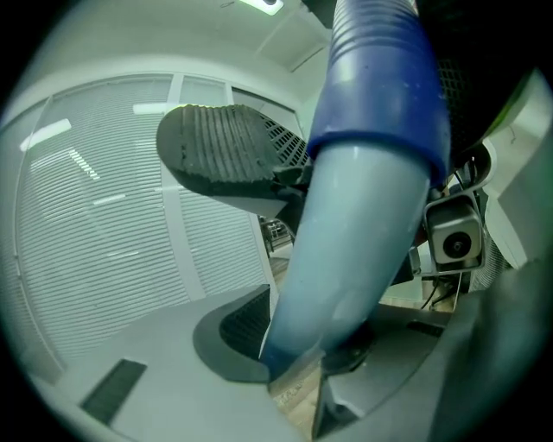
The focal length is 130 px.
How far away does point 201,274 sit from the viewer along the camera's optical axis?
64.6 cm

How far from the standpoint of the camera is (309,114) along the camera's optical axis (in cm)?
134.4

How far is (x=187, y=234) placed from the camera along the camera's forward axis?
63.3cm

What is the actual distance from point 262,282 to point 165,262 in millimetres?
619

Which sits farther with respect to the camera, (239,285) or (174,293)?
(239,285)

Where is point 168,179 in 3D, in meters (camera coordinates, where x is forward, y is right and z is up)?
(0.593, -0.626, 0.231)

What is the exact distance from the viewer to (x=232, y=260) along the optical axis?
77.4cm

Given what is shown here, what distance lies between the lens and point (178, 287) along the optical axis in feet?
1.816

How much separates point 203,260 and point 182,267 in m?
0.121

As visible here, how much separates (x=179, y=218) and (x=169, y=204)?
0.098 metres

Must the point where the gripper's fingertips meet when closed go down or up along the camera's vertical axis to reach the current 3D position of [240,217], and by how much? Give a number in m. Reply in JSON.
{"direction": "up", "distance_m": 0.076}

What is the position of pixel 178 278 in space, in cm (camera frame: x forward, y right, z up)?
(56.4, -54.2, -31.2)

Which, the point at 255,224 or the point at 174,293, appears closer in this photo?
the point at 174,293

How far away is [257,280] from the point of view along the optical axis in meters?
0.848

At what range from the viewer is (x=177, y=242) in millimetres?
595

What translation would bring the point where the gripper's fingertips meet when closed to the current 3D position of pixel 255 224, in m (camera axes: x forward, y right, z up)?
(0.806, -0.178, 0.028)

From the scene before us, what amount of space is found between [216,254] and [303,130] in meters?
1.710

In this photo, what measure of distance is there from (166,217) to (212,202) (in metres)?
0.278

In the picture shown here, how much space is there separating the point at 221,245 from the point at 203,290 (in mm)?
286

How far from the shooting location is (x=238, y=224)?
838mm

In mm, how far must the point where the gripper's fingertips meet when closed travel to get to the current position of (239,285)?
794

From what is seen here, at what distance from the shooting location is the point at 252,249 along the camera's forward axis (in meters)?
0.874

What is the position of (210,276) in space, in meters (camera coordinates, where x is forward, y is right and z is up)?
(0.673, -0.400, -0.328)
